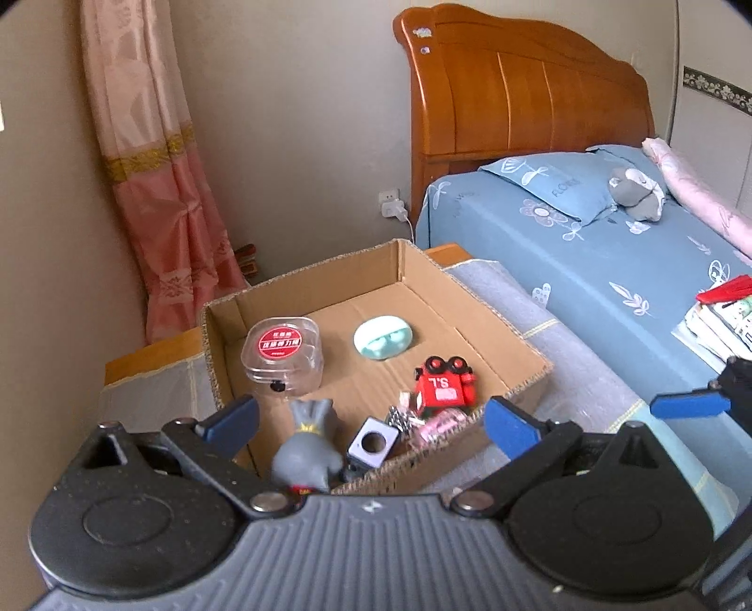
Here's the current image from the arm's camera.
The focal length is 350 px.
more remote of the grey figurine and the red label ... The red label.
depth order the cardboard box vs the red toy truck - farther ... The cardboard box.
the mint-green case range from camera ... 34 cm.
